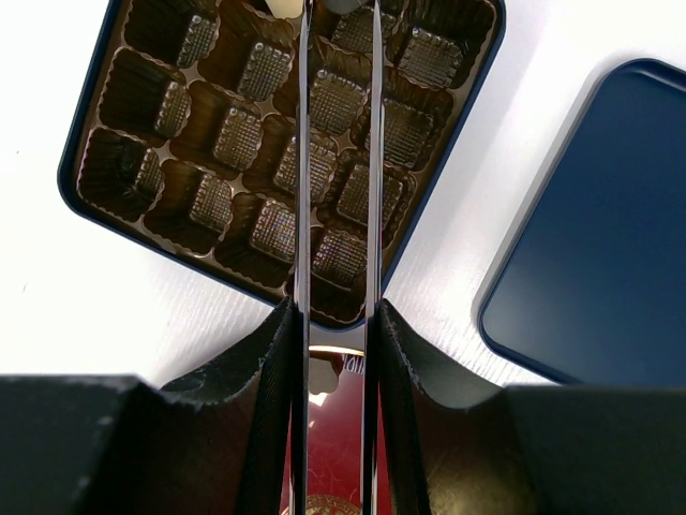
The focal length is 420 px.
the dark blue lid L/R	right
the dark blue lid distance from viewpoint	255 mm
